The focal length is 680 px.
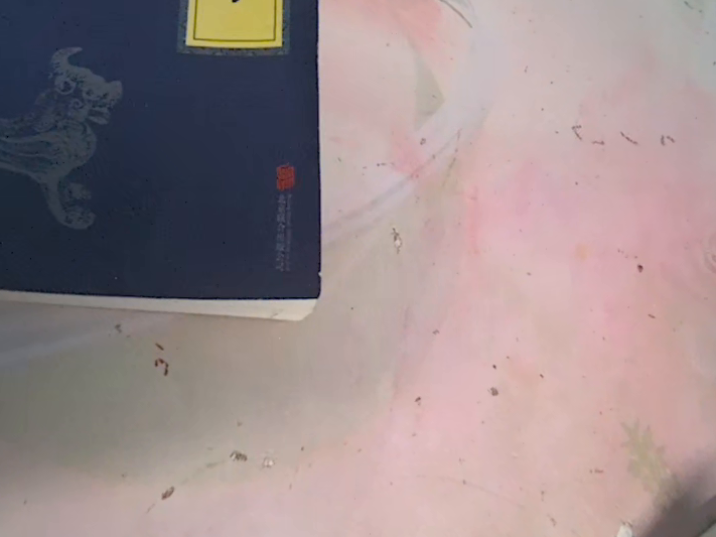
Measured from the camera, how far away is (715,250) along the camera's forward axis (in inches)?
11.94

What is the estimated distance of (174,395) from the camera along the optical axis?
204 millimetres

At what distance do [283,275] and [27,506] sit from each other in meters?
0.084

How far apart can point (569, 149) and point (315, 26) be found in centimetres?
13.0

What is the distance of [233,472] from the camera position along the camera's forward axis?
0.204 m

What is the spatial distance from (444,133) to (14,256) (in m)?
0.150

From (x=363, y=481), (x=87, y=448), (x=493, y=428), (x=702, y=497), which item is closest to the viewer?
(x=87, y=448)

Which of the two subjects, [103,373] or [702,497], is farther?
[702,497]

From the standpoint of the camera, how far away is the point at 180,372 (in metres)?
0.206

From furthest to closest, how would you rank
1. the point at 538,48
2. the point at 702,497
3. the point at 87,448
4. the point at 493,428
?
the point at 538,48
the point at 702,497
the point at 493,428
the point at 87,448

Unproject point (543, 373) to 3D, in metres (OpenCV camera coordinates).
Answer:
(0.071, 0.037, 0.251)

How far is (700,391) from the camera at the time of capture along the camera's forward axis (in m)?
0.278

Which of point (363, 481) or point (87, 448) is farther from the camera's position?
point (363, 481)

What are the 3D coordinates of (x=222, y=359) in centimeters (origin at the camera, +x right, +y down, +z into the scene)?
(-4.0, 2.5, 21.1)

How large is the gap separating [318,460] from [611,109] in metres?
0.198

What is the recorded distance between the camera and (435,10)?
0.901 ft

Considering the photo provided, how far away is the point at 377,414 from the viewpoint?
22.4cm

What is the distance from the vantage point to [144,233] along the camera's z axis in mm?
199

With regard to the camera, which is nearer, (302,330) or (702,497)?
(302,330)

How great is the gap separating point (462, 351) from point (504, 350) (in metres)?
0.017

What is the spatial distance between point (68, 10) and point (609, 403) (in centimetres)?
22.7

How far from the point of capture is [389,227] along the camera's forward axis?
9.54 inches

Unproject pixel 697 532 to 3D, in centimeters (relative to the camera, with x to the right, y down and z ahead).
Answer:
(13.5, 9.8, 25.9)
